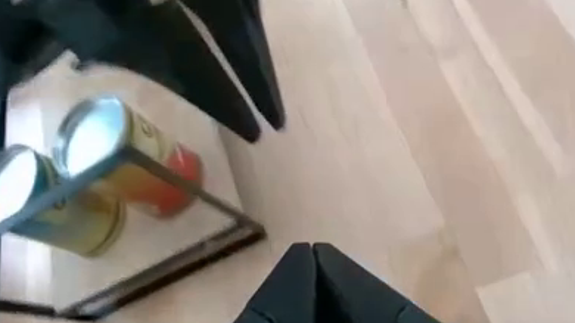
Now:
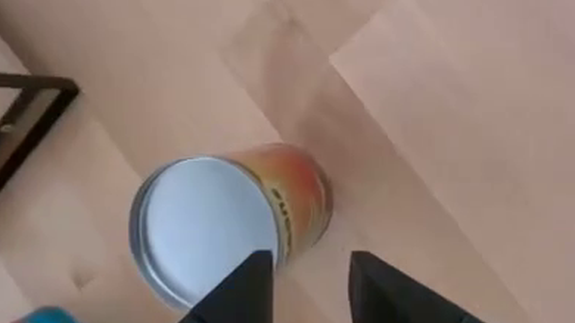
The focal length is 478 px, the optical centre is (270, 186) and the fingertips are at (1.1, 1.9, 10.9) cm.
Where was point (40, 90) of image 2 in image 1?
[243, 226]
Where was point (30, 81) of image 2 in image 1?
[240, 217]
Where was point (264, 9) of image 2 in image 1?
[434, 234]
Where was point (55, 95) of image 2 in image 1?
[248, 233]
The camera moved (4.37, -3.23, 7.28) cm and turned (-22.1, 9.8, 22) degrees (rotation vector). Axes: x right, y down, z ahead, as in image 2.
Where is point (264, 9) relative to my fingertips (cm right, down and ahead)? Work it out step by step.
Match in image 1: (434, 234)
Lens distortion: small
Corrected for the turn = (434, 234) rotated by (22.1, -9.8, -22) degrees = (325, 0)
Parallax in x = 325 - 264 = 61 px
Pixels from centre = 325 - 270 = 55 px
Depth = (focal length · move right - pixels from centre · move ahead) / parallax = (478 · 4.37 - 55 · 7.28) / 61 = (2088.86 - 400.4) / 61 = 1688.46 / 61 = 27.7 cm
Right of the camera = (x - centre x) · depth / focal length = (264 - 270) · 27.7 / 478 = -0.3 cm
Down from the camera = (y - centre y) · depth / focal length = (9 - 186) · 27.7 / 478 = -10.3 cm
From the fingertips = (right, down, depth) - fingertips = (-0.3, -10.3, 27.7) - (1.1, 1.9, 10.9) = (-1.4, -12.2, 16.8) cm
Between the fingers? no
